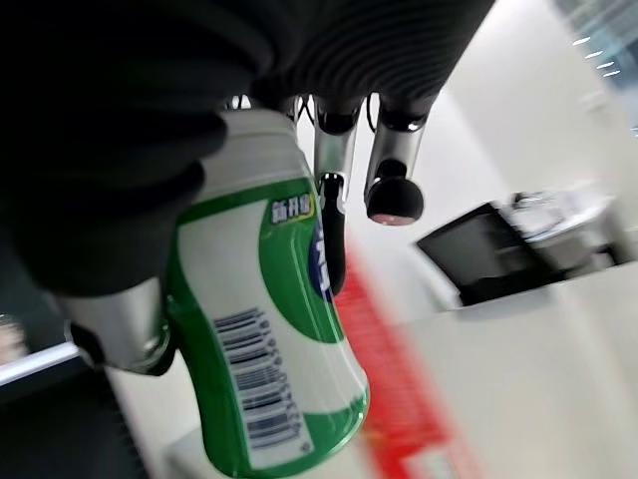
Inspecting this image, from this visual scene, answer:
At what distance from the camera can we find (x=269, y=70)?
57mm

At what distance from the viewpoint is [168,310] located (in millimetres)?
80

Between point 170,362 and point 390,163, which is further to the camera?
point 390,163

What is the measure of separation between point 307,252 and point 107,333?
0.160ft

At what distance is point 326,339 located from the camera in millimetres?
84

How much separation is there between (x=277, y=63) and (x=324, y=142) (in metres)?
0.075

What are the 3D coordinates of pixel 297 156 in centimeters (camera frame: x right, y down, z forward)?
(-0.2, -2.6, 8.1)

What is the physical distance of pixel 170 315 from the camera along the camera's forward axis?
81 mm

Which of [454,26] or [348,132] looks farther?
[348,132]

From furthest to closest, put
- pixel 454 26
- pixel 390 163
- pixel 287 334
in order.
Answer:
pixel 390 163, pixel 287 334, pixel 454 26

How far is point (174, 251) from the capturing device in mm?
74

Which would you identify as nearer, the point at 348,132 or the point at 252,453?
the point at 252,453

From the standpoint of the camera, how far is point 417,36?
0.204 feet

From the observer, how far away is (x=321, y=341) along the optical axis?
0.274 feet

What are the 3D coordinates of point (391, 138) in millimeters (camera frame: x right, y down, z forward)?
(33, -44, 119)

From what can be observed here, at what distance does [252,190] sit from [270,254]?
0.016m

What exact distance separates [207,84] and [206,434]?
0.082 metres

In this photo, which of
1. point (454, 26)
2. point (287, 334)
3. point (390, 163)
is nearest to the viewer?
point (454, 26)

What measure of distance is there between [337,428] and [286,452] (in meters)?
0.014

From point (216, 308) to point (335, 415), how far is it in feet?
0.135

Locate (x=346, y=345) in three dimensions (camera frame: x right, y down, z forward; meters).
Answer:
(0.012, 0.026, 0.091)

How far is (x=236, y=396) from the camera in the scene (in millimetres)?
80

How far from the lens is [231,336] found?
0.079 metres
